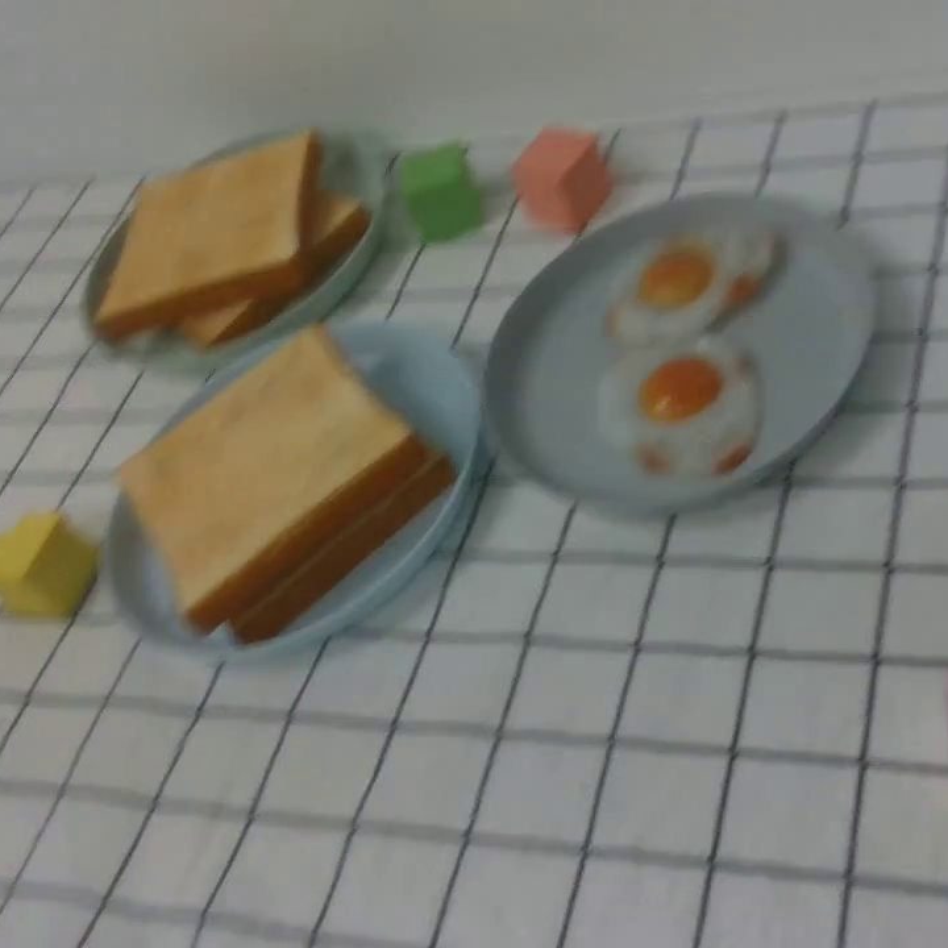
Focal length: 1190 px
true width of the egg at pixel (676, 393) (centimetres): 7.7
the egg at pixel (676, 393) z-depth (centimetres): 54.5
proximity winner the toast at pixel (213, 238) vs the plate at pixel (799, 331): plate
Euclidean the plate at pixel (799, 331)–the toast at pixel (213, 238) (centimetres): 33.2
